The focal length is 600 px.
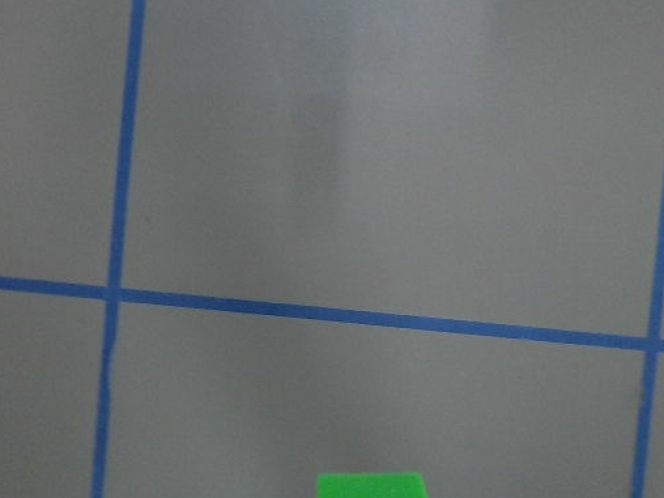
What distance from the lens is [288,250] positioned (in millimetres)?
444

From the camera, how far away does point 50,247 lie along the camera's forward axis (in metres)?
0.441

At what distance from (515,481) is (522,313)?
0.127 metres

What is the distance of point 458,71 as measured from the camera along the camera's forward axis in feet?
1.435

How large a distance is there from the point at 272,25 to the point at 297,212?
0.137 metres

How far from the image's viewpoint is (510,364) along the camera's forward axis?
451 mm

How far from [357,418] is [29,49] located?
36.1cm

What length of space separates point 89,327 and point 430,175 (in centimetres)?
27.4

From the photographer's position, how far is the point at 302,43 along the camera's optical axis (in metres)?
0.435

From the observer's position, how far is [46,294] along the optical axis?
1.454 feet

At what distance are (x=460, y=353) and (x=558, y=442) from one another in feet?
0.326

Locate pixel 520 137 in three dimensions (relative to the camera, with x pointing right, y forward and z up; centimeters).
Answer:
(13.8, 44.1, 8.1)

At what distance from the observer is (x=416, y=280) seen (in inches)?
17.58

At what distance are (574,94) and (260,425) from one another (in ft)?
1.100

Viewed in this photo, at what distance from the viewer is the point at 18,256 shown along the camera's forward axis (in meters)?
0.441

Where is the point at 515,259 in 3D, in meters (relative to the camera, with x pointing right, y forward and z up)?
(0.135, 0.446, -0.008)

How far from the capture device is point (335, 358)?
449mm

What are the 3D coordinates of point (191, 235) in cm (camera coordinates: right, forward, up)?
(-10.3, 44.2, 1.0)
